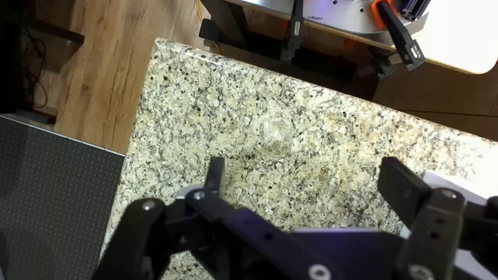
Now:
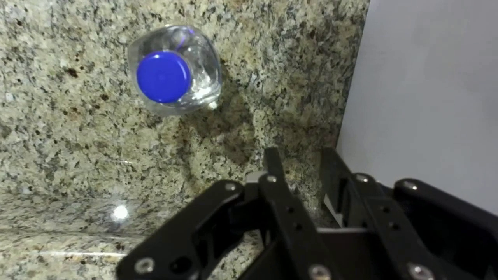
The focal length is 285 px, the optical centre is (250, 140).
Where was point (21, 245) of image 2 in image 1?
out of view
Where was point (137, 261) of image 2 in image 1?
on the gripper
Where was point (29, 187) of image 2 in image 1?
out of view
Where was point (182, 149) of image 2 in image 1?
out of view
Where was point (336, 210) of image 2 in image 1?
on the gripper
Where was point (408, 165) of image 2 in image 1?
out of view
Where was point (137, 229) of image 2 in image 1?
out of view
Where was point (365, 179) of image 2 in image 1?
on the gripper
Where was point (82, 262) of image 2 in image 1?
out of view
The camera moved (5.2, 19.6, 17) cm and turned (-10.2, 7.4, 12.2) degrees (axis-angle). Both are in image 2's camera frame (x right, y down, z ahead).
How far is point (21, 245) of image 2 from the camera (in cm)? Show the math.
Match in image 1: out of view, so can't triangulate
Depth by eye ~ 26.0 cm
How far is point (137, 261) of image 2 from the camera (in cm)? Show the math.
Match in image 1: it moves with the camera, so can't triangulate
Depth by eye ~ 8.0 cm
